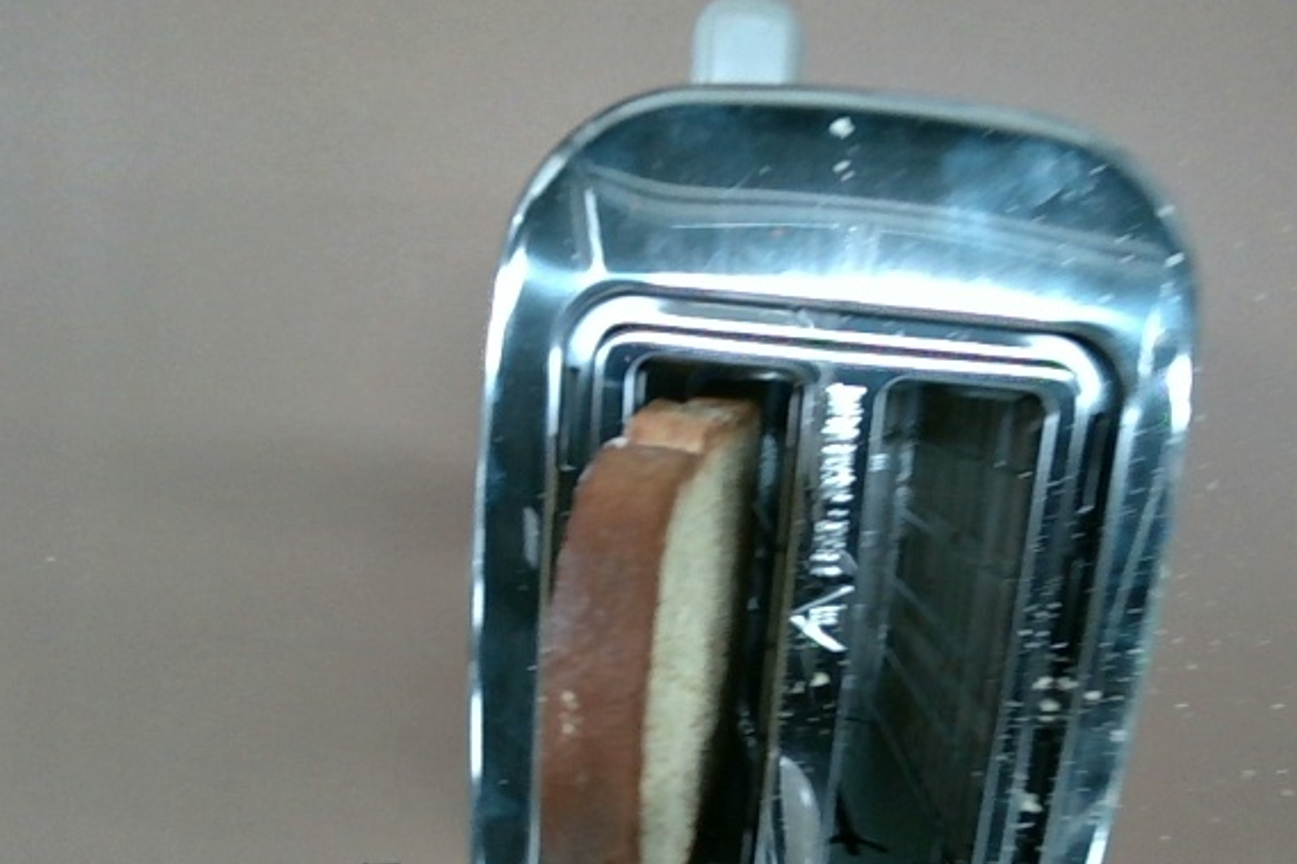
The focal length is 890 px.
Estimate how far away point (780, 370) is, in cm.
18.2
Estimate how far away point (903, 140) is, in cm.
17.1
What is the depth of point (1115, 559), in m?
0.19
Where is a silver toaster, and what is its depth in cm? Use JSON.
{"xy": [944, 292], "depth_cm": 17.5}
